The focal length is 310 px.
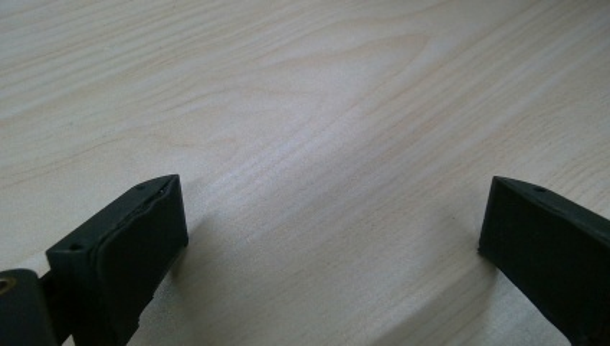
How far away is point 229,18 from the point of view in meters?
0.143

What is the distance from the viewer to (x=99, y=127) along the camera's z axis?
0.382 ft

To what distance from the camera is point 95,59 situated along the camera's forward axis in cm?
13.2

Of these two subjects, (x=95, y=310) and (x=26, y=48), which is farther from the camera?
(x=26, y=48)

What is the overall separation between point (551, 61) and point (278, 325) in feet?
0.488

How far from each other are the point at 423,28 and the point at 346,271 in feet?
0.369

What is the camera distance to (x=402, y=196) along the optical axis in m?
0.103

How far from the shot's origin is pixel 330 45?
134 millimetres

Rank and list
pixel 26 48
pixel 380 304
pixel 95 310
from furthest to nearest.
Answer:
pixel 26 48
pixel 380 304
pixel 95 310

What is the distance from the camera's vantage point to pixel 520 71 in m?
0.127

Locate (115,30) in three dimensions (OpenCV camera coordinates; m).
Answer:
(-0.085, -0.064, 0.139)

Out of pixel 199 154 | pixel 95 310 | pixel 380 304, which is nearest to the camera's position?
pixel 95 310

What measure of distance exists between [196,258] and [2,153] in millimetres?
85

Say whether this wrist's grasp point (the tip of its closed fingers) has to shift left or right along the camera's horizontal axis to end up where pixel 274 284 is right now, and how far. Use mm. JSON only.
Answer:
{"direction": "left", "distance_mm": 19}

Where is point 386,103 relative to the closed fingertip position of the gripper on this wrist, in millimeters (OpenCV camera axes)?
(22, -35, 7)

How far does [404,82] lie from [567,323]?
9.2 cm

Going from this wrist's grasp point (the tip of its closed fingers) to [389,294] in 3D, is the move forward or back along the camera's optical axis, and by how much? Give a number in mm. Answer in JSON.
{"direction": "back", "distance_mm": 24}

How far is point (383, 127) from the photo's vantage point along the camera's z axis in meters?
0.116

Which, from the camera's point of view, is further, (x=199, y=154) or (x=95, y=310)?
(x=199, y=154)

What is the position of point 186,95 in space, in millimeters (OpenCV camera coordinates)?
(-47, -30, 123)

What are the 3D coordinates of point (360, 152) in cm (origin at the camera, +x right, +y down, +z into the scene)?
(2.0, -0.8, 11.1)

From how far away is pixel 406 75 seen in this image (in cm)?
12.7

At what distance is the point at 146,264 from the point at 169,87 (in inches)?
3.18

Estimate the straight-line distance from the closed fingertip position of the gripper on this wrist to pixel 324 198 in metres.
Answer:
0.011

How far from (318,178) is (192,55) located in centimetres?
7.8

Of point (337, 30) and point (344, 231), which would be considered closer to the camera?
point (344, 231)

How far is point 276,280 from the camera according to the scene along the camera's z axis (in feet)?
0.302
